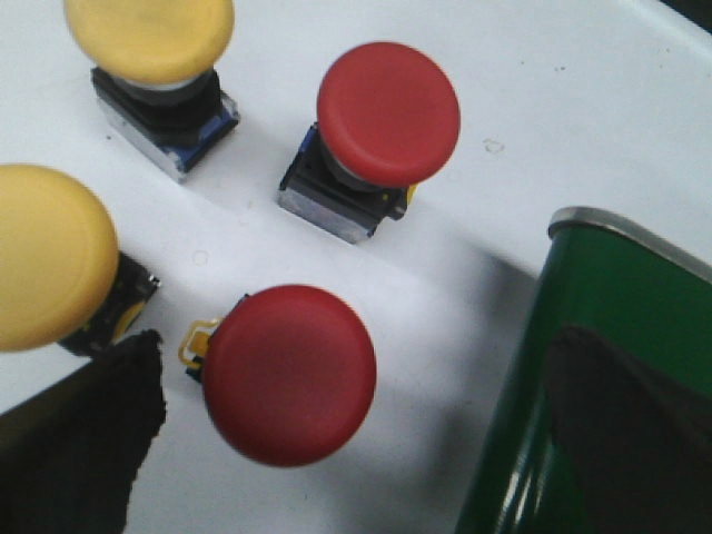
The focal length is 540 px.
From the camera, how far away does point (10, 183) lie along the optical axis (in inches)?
4.50

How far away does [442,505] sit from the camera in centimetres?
19.7

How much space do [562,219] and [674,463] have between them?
10.1 cm

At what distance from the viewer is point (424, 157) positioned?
0.140m

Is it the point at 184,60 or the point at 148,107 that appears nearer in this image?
the point at 184,60

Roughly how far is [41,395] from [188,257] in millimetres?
121

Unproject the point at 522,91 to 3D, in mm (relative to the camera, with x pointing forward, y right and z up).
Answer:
(242, 73, 67)

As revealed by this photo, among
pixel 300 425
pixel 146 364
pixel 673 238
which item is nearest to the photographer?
pixel 146 364

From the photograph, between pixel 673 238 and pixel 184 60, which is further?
pixel 673 238

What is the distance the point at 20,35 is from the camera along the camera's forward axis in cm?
19.5

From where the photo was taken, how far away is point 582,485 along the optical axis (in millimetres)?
91

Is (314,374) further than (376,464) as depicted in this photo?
No

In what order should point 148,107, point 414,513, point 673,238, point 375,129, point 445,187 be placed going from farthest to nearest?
point 673,238, point 445,187, point 414,513, point 148,107, point 375,129

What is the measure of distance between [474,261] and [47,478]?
176 mm

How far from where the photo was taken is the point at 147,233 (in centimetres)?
19.2

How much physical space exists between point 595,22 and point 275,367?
9.10 inches

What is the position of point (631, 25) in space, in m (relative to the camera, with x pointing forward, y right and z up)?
(0.263, 0.131, 0.104)

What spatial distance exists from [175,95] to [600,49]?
0.659 ft

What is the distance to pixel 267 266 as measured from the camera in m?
0.200

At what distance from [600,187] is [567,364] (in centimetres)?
16.6

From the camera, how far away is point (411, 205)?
0.218m

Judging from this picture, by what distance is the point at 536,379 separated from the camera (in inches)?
5.66

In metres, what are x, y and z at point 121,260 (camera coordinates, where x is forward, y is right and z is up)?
(0.152, -0.065, -0.005)
